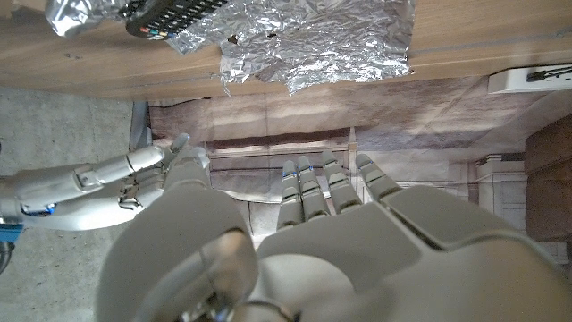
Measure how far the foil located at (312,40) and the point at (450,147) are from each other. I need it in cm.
51.8 cm
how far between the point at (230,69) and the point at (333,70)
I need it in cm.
22.1 cm
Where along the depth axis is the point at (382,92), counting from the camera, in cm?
61.2 cm
